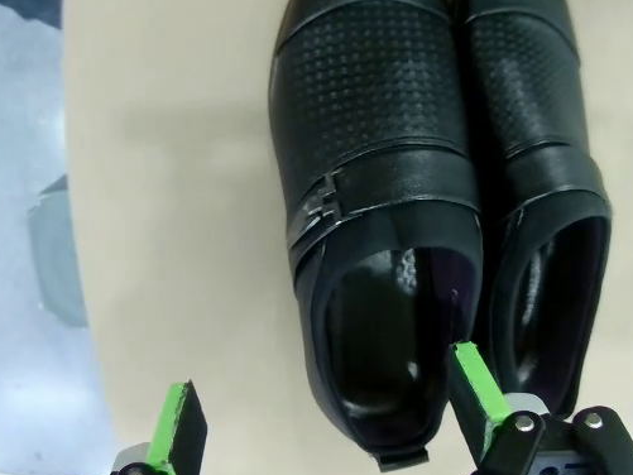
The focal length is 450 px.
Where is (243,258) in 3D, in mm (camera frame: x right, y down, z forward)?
(-41, 12, 253)

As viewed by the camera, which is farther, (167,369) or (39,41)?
(39,41)

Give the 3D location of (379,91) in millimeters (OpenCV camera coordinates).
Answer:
(26, -60, 181)

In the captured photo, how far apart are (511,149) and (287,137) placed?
0.10 meters

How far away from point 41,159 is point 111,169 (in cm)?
100.0

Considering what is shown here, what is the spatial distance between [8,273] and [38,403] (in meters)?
0.43

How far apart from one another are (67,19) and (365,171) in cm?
18.5

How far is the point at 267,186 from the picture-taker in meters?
0.24

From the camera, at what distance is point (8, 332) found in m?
1.11

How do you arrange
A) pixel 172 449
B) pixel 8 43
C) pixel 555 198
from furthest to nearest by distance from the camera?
pixel 8 43, pixel 555 198, pixel 172 449

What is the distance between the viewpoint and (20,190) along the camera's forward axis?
40.44 inches

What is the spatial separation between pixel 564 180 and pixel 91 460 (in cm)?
155.1

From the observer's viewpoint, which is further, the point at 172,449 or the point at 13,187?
the point at 13,187

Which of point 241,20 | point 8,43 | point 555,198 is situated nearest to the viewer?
point 555,198

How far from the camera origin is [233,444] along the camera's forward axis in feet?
0.94

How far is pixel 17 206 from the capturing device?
40.78 inches

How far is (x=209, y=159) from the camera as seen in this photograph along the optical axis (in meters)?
0.24

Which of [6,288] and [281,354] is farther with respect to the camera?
[6,288]

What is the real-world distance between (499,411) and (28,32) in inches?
50.35

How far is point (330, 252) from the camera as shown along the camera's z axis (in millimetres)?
174

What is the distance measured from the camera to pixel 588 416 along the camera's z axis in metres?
0.09

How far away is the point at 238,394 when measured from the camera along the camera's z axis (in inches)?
10.88

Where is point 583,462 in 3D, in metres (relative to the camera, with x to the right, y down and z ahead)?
(0.062, 0.051, 0.083)
